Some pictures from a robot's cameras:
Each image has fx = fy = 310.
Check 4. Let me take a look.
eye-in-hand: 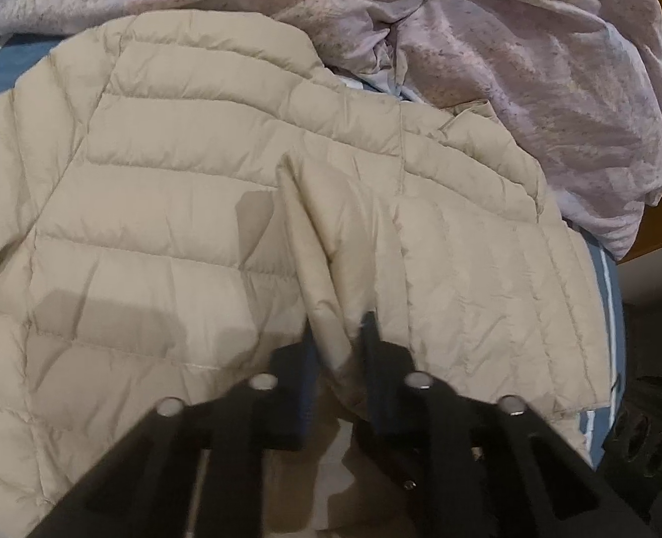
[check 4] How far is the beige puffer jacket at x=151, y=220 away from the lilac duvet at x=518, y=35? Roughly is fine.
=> about 12 in
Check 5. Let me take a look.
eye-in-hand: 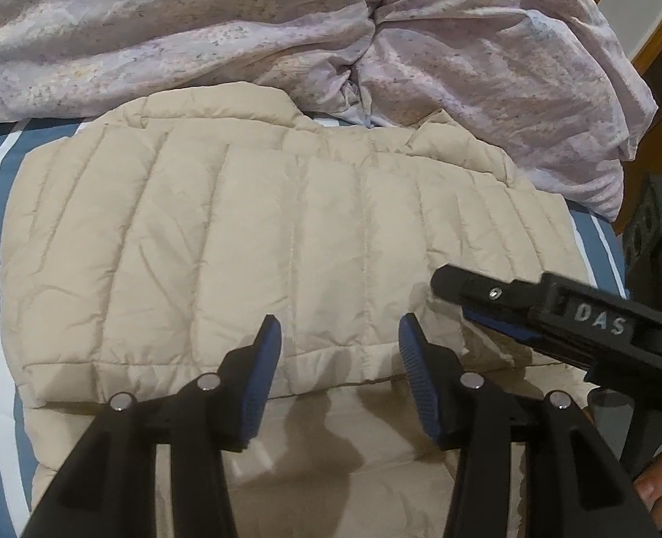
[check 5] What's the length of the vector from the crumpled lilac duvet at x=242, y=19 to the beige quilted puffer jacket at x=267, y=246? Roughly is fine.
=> about 9 in
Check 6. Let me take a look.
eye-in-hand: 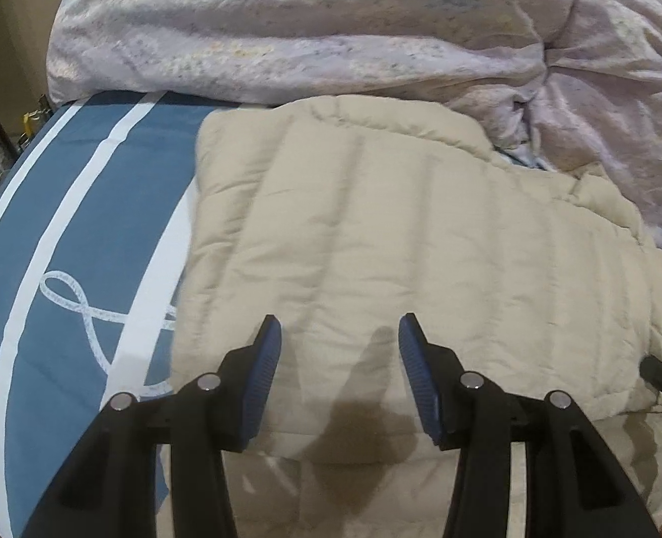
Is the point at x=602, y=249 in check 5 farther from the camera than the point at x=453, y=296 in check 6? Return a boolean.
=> true
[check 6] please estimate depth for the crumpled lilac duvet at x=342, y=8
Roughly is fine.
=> about 8 in
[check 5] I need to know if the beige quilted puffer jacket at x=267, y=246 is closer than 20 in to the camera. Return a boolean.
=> true
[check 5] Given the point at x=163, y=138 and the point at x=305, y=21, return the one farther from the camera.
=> the point at x=305, y=21
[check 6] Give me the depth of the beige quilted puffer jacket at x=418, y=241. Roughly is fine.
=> about 6 in
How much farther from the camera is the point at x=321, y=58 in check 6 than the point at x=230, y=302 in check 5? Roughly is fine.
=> 3 in
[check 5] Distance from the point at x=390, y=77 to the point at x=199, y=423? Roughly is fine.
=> about 13 in
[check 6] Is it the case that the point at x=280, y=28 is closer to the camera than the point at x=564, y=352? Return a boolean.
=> false
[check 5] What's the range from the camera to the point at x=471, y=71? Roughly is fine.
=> about 10 in
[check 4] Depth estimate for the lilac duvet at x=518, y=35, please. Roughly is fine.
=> about 7 in
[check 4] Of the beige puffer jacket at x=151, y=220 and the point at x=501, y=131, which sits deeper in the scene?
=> the point at x=501, y=131
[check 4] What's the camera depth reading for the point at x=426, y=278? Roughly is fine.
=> about 6 in
